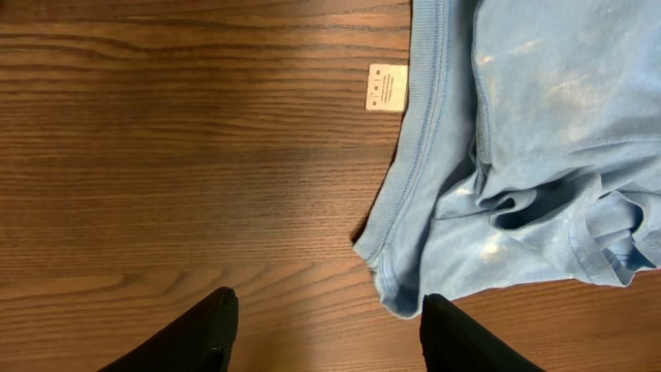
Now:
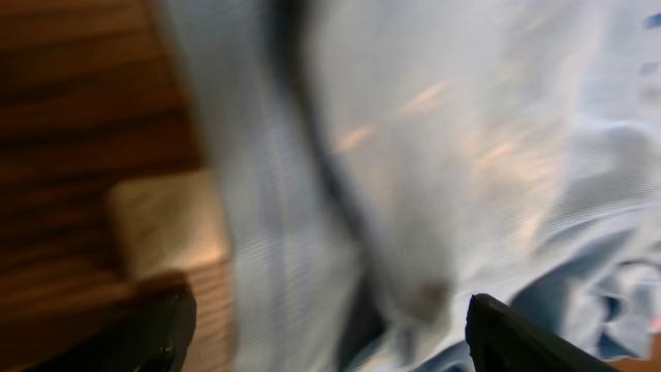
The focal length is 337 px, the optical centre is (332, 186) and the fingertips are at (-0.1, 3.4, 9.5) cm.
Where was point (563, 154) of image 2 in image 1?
[612, 95]
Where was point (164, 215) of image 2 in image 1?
[386, 83]
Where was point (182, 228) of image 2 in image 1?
[388, 91]
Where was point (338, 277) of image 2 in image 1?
[454, 140]
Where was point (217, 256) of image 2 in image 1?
[400, 110]
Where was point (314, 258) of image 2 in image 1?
[444, 125]
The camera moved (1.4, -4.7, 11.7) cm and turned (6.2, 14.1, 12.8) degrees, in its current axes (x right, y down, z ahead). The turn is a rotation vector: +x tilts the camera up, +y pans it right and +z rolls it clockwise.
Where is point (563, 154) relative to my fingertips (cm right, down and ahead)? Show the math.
Match in image 1: (612, 95)
Lens distortion: small
With the camera's turn undone = (612, 95) rotated by (-6.2, -14.1, -12.8) degrees = (471, 102)
Shift in x = 471 − 563 = -92 px
Pixels from centre = 471 − 332 = 139 px
Depth = (focal length × move right − pixels from centre × move ahead) / shift = (337 × 1.4 − 139 × 11.7) / (-92) = (471.8 − 1626.3) / (-92) = -1154.5 / (-92) = 12.5 cm
Right of the camera ≈ 8.7 cm
Down from the camera ≈ -1.2 cm
From the fingertips = (right, down, depth) − fingertips = (8.7, -1.2, 12.5) − (-0.1, 3.4, 9.5) = (8.8, -4.6, 3.0) cm
Would the fingertips close on that exact spot? no
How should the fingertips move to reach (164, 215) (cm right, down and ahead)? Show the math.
Match in image 1: (386, 83)
Lens distortion: small
With the camera's turn undone = (386, 83) rotated by (-6.2, -14.1, -12.8) degrees = (283, 122)
Shift in x = 283 − 164 = 119 px
Pixels from centre = 283 − 332 = -49 px
Depth = (focal length × move right − pixels from centre × move ahead) / shift = (337 × 1.4 − (-49) × 11.7) / 119 = (471.8 − (-573.3)) / 119 = 1045.1 / 119 = 8.8 cm
Right of the camera = (x − centre x) × depth / focal length = (164 − 332) × 8.8 / 337 = -4.4 cm
Down from the camera = (y − centre y) × depth / focal length = (215 − 186) × 8.8 / 337 = 0.8 cm
From the fingertips = (right, down, depth) − fingertips = (-4.4, 0.8, 8.8) − (-0.1, 3.4, 9.5) = (-4.3, -2.6, -0.7) cm
Would the fingertips close on that exact spot? no
